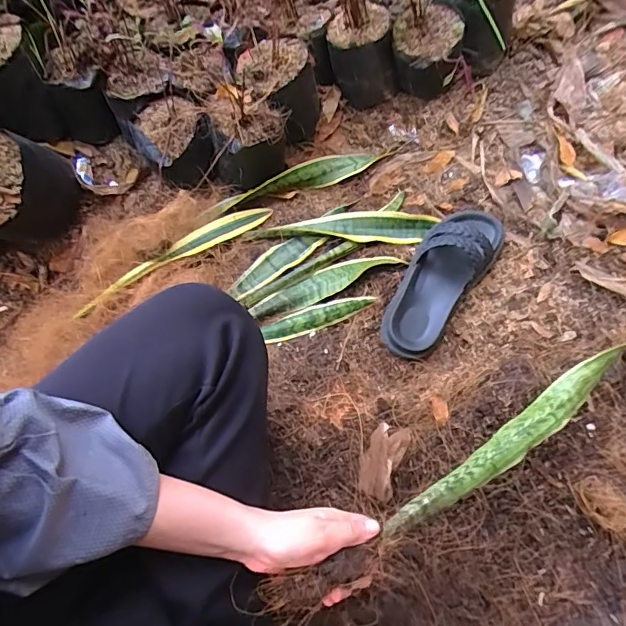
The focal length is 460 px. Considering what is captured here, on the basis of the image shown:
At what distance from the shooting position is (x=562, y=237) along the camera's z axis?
0.665 m

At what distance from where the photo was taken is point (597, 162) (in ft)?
2.279

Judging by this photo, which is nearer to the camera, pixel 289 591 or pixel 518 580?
pixel 289 591

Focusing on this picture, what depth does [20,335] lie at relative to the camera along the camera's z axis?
2.228 ft

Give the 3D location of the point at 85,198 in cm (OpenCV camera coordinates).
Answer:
(-37.9, -19.1, 77.2)

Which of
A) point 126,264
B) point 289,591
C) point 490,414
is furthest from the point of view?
point 126,264

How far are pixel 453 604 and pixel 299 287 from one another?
42.4 cm

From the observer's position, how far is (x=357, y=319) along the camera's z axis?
658mm

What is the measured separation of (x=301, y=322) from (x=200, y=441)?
0.888 ft

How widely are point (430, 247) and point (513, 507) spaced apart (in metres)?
0.338

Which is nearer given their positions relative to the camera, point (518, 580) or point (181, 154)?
point (518, 580)

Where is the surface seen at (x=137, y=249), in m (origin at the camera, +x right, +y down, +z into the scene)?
(-0.257, -0.093, 0.681)

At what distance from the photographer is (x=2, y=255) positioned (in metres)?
0.762

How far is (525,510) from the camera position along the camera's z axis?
512 mm

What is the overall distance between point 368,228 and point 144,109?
381 mm

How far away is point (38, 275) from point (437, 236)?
0.623m

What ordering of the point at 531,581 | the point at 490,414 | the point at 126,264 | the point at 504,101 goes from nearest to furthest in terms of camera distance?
the point at 531,581 → the point at 490,414 → the point at 126,264 → the point at 504,101

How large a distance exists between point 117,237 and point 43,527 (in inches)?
17.38

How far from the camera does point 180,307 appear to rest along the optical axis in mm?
457

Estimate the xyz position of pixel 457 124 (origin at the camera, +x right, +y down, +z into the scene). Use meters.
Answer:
(0.238, -0.312, 0.765)

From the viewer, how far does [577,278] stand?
2.114ft

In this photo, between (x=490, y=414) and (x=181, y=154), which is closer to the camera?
(x=490, y=414)

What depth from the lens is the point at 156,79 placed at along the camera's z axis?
2.363 ft
